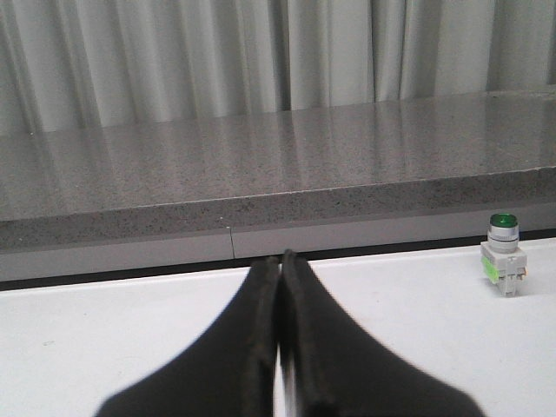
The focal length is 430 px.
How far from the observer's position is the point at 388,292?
1.491 ft

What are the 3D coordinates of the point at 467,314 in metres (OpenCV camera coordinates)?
(0.180, 0.118, 0.411)

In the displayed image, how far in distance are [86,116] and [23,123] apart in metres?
0.14

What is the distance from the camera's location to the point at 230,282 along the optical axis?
1.634ft

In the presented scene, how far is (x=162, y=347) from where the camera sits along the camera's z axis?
40.2cm

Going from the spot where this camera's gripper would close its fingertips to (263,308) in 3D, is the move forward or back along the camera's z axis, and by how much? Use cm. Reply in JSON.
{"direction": "back", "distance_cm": 3.1}

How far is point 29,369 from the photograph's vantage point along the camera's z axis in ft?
1.27

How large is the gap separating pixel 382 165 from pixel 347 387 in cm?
51.9

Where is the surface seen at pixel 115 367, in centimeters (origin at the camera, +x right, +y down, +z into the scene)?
(-14.4, 15.6, 38.2)

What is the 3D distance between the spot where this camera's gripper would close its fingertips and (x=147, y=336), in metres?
0.34

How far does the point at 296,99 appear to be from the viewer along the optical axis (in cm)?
101.3

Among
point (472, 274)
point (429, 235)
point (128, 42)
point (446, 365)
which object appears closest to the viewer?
point (446, 365)

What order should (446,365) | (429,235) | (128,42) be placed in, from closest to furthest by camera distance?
(446,365)
(429,235)
(128,42)

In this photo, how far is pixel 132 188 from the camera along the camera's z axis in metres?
0.56

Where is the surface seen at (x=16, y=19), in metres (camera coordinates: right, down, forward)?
(-0.558, -0.365, 0.921)

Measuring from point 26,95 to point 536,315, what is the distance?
41.93 inches

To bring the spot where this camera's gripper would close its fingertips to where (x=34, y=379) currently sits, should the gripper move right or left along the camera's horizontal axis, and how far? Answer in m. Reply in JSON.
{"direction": "left", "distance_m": 0.212}

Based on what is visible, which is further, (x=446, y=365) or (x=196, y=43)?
(x=196, y=43)

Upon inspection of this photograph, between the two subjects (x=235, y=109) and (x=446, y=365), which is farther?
(x=235, y=109)

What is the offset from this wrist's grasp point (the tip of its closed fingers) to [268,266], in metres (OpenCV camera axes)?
(-0.002, -0.014, -0.009)

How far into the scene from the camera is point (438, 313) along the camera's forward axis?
416mm

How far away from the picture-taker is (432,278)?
470 mm

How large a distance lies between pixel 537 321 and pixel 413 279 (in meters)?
0.12

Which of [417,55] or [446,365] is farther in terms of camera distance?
[417,55]

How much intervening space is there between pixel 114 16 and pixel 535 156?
0.87 m

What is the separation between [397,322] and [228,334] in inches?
14.50

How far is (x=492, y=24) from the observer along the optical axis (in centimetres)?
100.2
